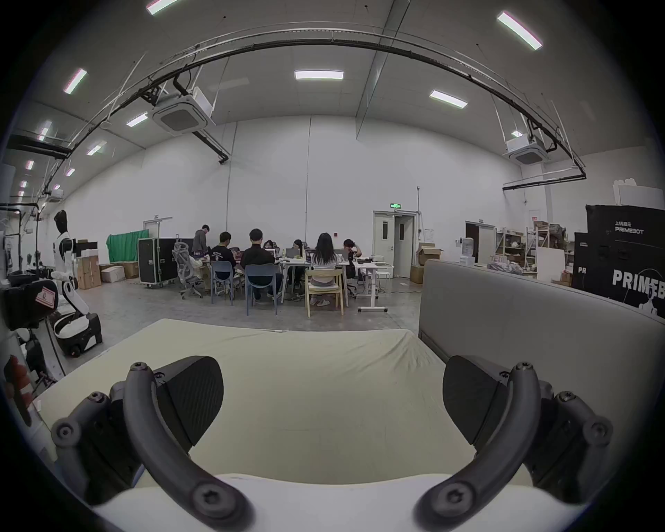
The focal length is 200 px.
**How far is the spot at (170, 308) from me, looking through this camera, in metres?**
2.682 metres

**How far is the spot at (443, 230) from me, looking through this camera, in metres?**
6.116 metres

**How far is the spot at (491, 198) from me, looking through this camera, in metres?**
6.103 metres

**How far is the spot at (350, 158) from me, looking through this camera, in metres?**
5.632 metres

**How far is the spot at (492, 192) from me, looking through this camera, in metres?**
6.069 metres

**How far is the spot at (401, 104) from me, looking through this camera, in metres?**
4.419 metres

